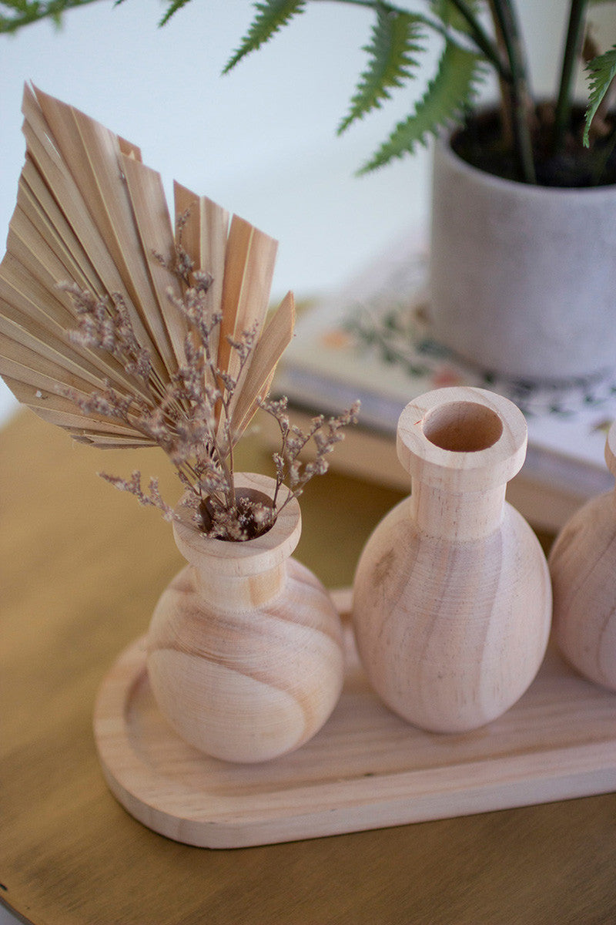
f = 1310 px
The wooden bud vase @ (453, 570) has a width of 3 inches.
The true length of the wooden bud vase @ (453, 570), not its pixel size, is 5 inches.
